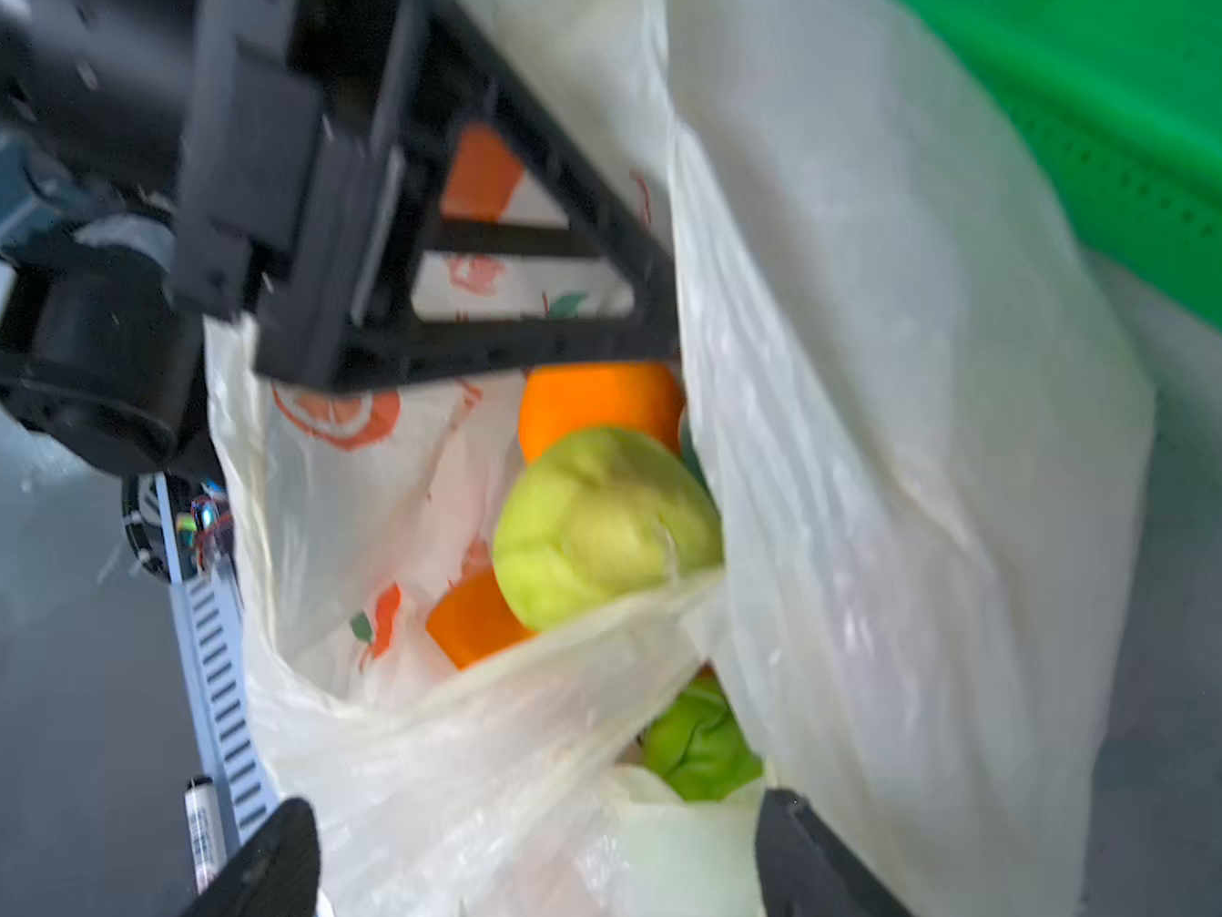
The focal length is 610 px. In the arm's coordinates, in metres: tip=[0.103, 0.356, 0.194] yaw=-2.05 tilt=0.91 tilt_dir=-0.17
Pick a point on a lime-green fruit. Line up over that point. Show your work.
Lime-green fruit: at (697, 754)
Where the gripper would land: (607, 798)
Error right in the picture: about 0.014 m
Error up in the picture: about 0.007 m
Picture right, in the arm's axes = (cos(yaw), sin(yaw)) = (cos(-2.05), sin(-2.05)) = (-0.461, -0.887)
Picture up, in the arm's axes = (-sin(yaw), cos(yaw)) = (0.887, -0.461)
Move = error right * picture right + error up * picture up = 0.014 * (-0.461, -0.887) + 0.007 * (0.887, -0.461) = (0.000, -0.016) m
Goal = tip + move = (0.103, 0.356) + (0.000, -0.016) = (0.103, 0.340) m
Length of the move = sqrt(0.000^2 + (-0.016)^2) = 0.016 m
Lined up already (within 0.02 m)? 0.016 < 0.02, so yes
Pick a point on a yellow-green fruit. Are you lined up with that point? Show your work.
Yellow-green fruit: at (606, 519)
Where the gripper would land: (607, 798)
Error right in the picture: about 0.004 m
Error up in the picture: about 0.062 m
Picture right, in the arm's axes = (cos(yaw), sin(yaw)) = (cos(-2.05), sin(-2.05)) = (-0.461, -0.887)
Picture up, in the arm's axes = (-sin(yaw), cos(yaw)) = (0.887, -0.461)
Move = error right * picture right + error up * picture up = 0.004 * (-0.461, -0.887) + 0.062 * (0.887, -0.461) = (0.053, -0.032) m
Goal = tip + move = (0.103, 0.356) + (0.053, -0.032) = (0.156, 0.324) m
Length of the move = sqrt(0.053^2 + (-0.032)^2) = 0.062 m
Lined up (within 0.02 m)? 0.062 >= 0.02, so no
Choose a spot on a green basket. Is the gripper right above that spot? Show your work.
Green basket: at (1171, 36)
Where the gripper would land: (607, 798)
Error right in the picture: about 0.241 m
Error up in the picture: about 0.282 m
Picture right, in the arm's axes = (cos(yaw), sin(yaw)) = (cos(-2.05), sin(-2.05)) = (-0.461, -0.887)
Picture up, in the arm's axes = (-sin(yaw), cos(yaw)) = (0.887, -0.461)
Move = error right * picture right + error up * picture up = 0.241 * (-0.461, -0.887) + 0.282 * (0.887, -0.461) = (0.139, -0.344) m
Goal = tip + move = (0.103, 0.356) + (0.139, -0.344) = (0.242, 0.012) m
Length of the move = sqrt(0.139^2 + (-0.344)^2) = 0.371 m
Lined up (within 0.02 m)? 0.371 >= 0.02, so no
